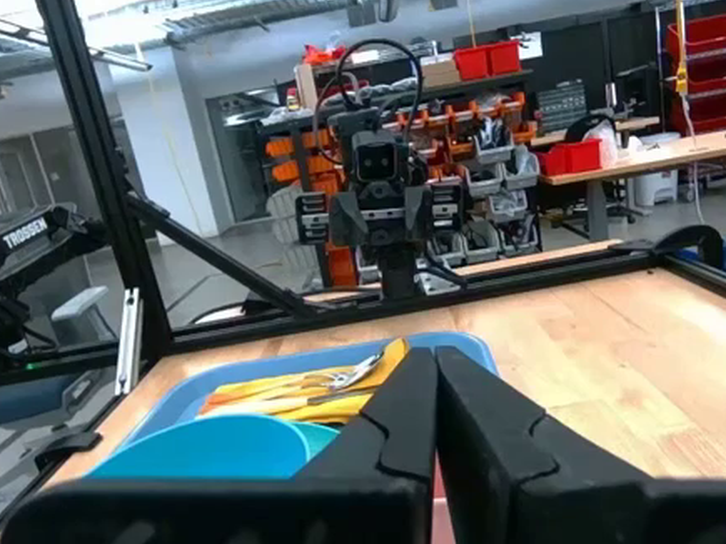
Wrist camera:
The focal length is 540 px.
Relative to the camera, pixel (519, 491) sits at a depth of 0.057 meters.
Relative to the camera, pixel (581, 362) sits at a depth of 0.514 meters.
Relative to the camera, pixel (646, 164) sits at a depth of 2.188 meters.
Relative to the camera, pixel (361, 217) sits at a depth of 0.543 meters.
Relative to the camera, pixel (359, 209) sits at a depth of 0.581 meters.
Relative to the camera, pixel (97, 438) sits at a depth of 0.568 meters.
